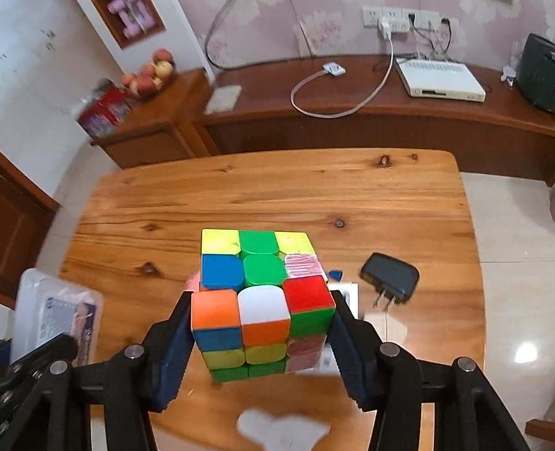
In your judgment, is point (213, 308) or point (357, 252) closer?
point (213, 308)

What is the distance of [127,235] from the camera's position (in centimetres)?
37.7

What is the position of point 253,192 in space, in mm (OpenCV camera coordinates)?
(-32, -44, 360)

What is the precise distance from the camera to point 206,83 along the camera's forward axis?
3.452ft

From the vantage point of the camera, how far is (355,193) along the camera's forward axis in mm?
325

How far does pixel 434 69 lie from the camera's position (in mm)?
782

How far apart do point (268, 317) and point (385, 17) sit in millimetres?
1176

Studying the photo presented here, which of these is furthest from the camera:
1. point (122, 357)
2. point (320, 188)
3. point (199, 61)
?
point (199, 61)

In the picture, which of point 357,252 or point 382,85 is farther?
point 382,85

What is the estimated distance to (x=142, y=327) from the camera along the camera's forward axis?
0.971 feet

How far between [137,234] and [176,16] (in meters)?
0.985

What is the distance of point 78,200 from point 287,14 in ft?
5.678

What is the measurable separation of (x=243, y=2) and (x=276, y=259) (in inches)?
45.99

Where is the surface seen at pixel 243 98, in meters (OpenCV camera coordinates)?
(-0.127, -0.495, 0.978)

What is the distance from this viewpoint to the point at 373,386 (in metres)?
0.066

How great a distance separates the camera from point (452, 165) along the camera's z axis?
311 mm

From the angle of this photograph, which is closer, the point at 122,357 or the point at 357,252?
the point at 122,357

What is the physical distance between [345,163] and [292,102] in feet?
2.111

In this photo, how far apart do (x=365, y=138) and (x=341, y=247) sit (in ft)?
2.509

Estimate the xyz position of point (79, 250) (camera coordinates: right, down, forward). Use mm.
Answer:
(-350, 44, 391)

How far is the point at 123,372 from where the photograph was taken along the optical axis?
61 mm

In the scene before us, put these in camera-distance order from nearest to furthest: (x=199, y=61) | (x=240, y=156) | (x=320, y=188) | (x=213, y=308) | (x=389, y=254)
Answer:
(x=213, y=308)
(x=389, y=254)
(x=320, y=188)
(x=240, y=156)
(x=199, y=61)

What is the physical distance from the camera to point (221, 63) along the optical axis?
1.125 meters
